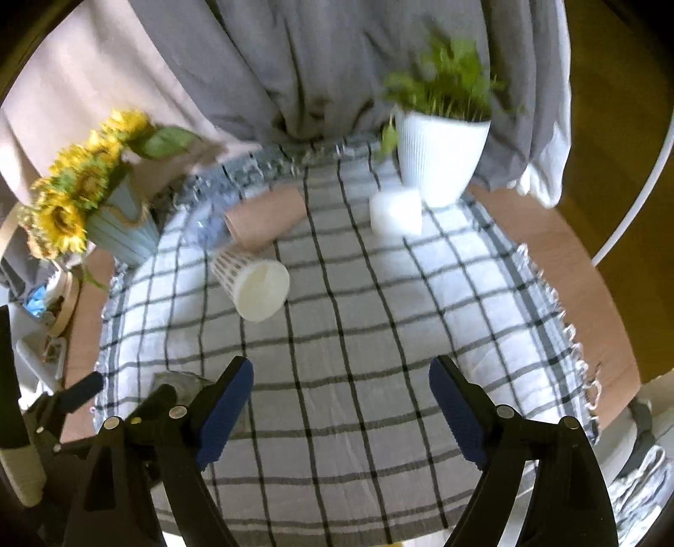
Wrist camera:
Determine the physical width of the patterned paper cup near <258, 283>. Reply in plain English. The real width of the patterned paper cup near <258, 283> is roughly 65 millimetres.
How much distance lies between the patterned paper cup near <258, 283> and the brown paper cup near <263, 217>, point to point? Reply in plain English. The patterned paper cup near <258, 283> and the brown paper cup near <263, 217> are 107 millimetres apart.
Pick the nearer of the patterned paper cup near <258, 283> and the brown paper cup near <263, 217>. Reply in plain English. Of the patterned paper cup near <258, 283> and the brown paper cup near <263, 217>, the lower depth value goes to the patterned paper cup.
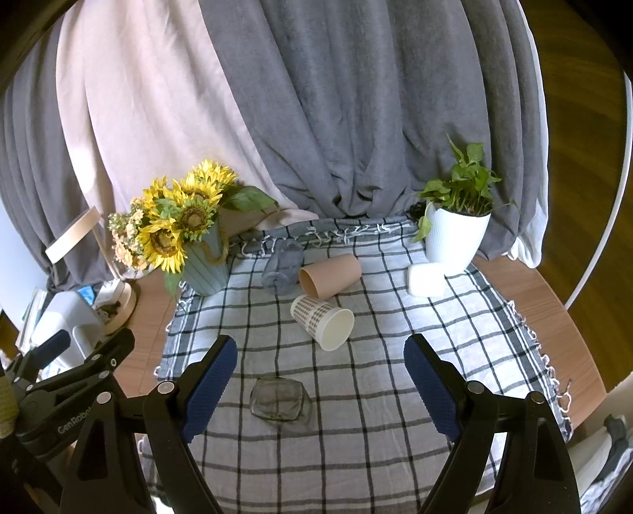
Determine the physical width of the brown paper cup near <324, 279>. Reply in plain English. The real width of the brown paper cup near <324, 279> is roughly 67 millimetres.
How much distance lies between the patterned paper cup near <328, 324> and the white plant pot near <453, 240>, point to point? Reply in plain English. The patterned paper cup near <328, 324> and the white plant pot near <453, 240> are 293 millimetres apart.
Pick the nearer of the small white box near <427, 280> and the blue vase near <207, 277>. Reply in plain English. Of the small white box near <427, 280> and the blue vase near <207, 277>, the lower depth value goes to the small white box.
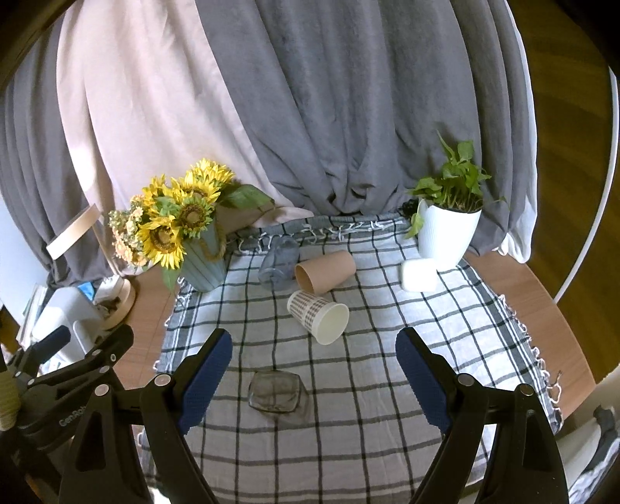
How much distance lies between the small white box near <418, 273> and the brown paper cup near <317, 275>, point to point? Reply in plain English. The small white box near <418, 273> and the brown paper cup near <317, 275> are 191 millimetres apart.
Pick the nearer of the patterned paper cup near <326, 319> and the white plant pot near <446, 233>. Reply in plain English. Of the patterned paper cup near <326, 319> and the white plant pot near <446, 233>, the lower depth value goes to the patterned paper cup.
